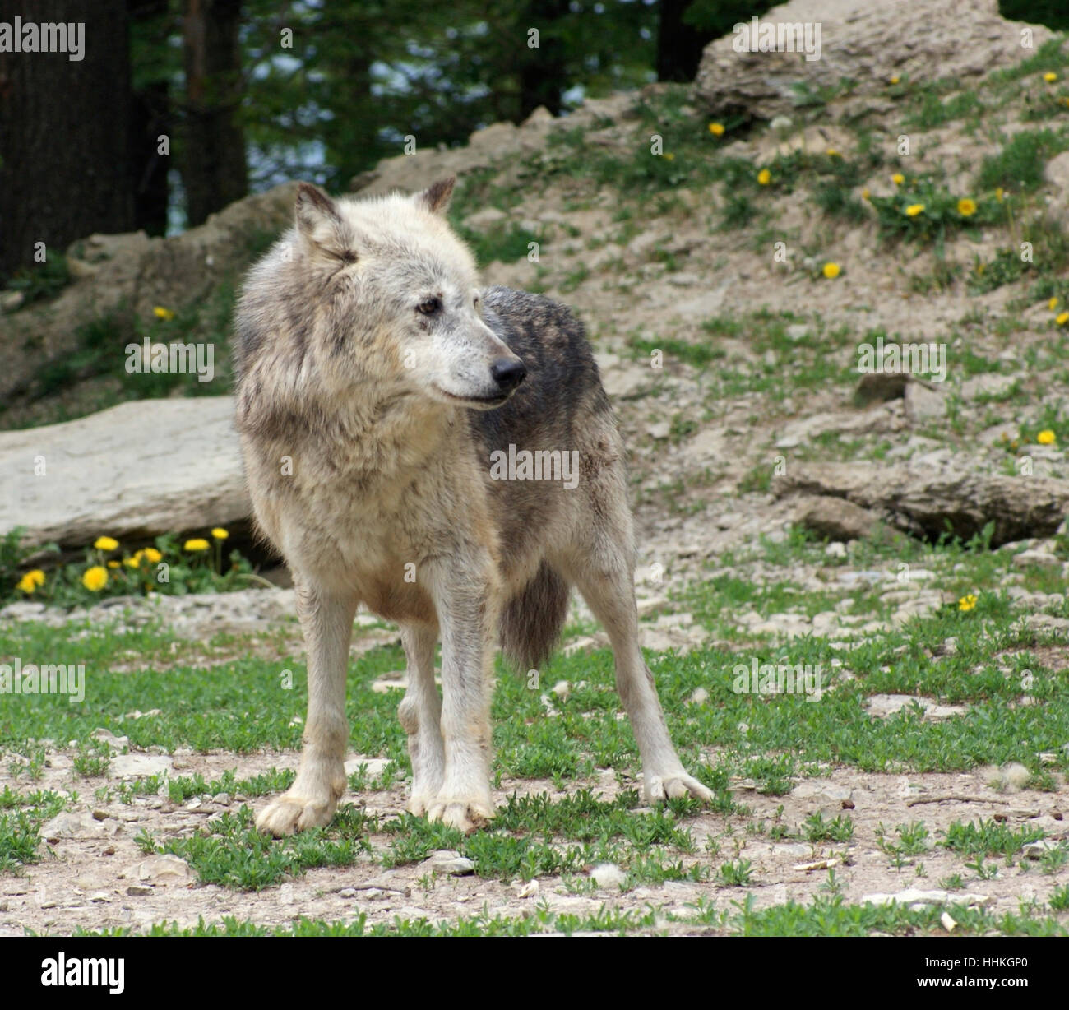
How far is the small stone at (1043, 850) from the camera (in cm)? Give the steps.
Endpoints: (1022, 854), (1060, 842)
Real size ≈ 13.0 cm
Apparent size = √((1060 - 1022)² + (854 - 842)²) = 40 px
Focal length ≈ 1290 px
Distance from the camera = focal length × real size / apparent size = 1290 × 13.0 / 40 = 419.2 cm
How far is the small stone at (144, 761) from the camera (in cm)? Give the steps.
Endpoints: (108, 767), (172, 758)
Real size ≈ 29.3 cm
Apparent size = √((172 - 108)² + (767 - 758)²) = 65 px
Distance from the camera = focal length × real size / apparent size = 1290 × 29.3 / 65 = 581.5 cm
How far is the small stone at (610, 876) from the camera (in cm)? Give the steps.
Endpoints: (590, 876), (626, 876)
Real size ≈ 11.6 cm
Apparent size = 626 - 590 = 36 px
Distance from the camera = focal length × real size / apparent size = 1290 × 11.6 / 36 = 415.7 cm
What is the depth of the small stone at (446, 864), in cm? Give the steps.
Endpoints: (419, 865), (474, 869)
Real size ≈ 18.9 cm
Apparent size = √((474 - 419)² + (869 - 865)²) = 55 px
Distance from the camera = focal length × real size / apparent size = 1290 × 18.9 / 55 = 443.3 cm
